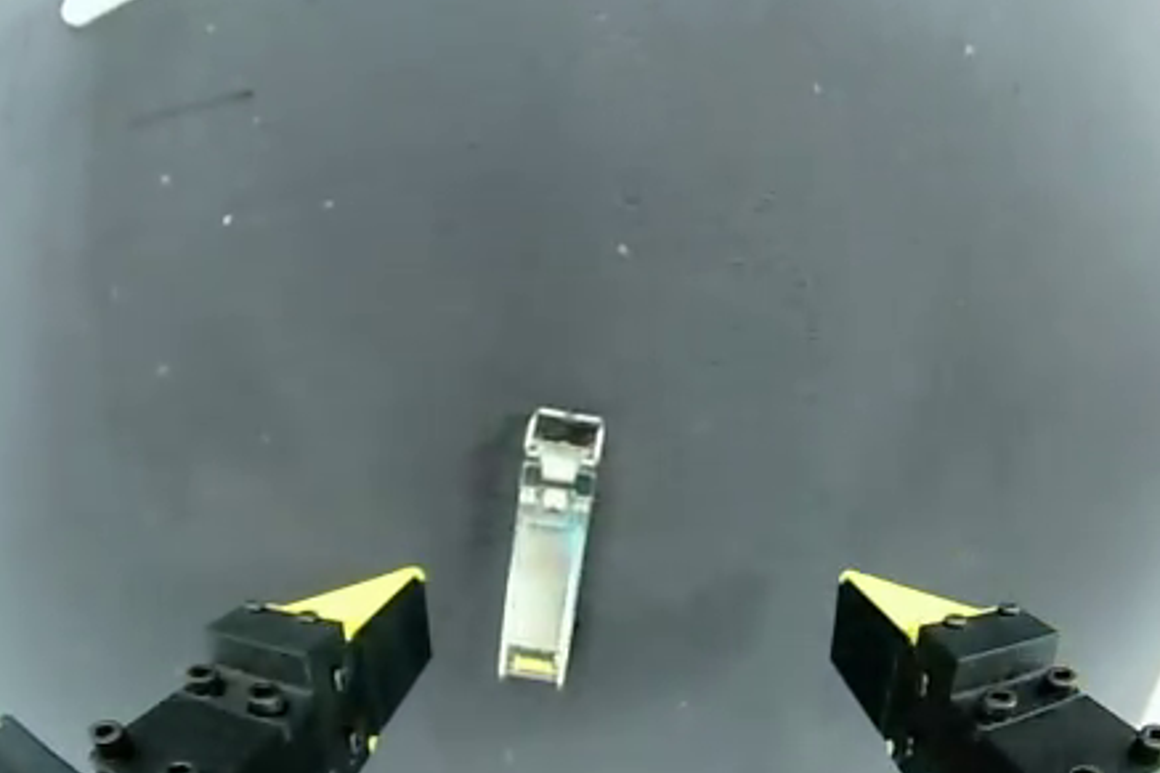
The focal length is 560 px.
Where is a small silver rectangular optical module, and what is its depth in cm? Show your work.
Location: (548, 575)
Edges: (514, 541), (585, 551)
Size in the image = √((585 - 514)² + (551 - 541)²) = 72 px
Actual size ≈ 1.4 cm
Depth = focal length × actual size / size in the image = 560 × 1.4 / 72 = 10.9 cm
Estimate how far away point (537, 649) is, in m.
0.107
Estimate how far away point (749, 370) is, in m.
0.108
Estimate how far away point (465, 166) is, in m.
0.104
